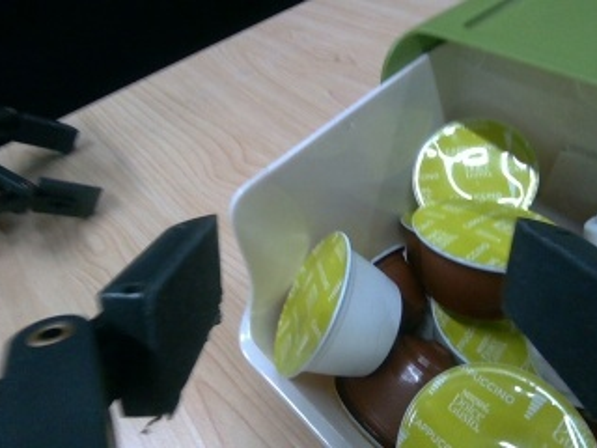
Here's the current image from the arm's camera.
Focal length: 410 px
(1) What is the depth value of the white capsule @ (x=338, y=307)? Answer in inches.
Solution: About 5.0 inches
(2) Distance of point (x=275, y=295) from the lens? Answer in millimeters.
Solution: About 165 millimeters
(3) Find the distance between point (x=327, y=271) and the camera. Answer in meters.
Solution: About 0.142 meters
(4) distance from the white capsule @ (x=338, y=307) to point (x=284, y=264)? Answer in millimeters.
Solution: About 39 millimeters
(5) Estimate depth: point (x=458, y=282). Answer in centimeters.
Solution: About 13.3 centimeters
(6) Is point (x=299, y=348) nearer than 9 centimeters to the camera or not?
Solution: No
